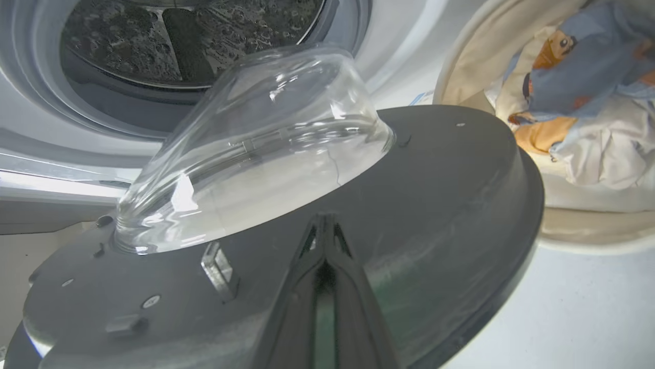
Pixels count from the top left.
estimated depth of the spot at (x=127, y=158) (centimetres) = 33.5
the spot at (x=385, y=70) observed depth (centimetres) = 37.9
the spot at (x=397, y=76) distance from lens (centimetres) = 40.2
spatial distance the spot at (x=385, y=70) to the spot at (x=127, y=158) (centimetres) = 38.6
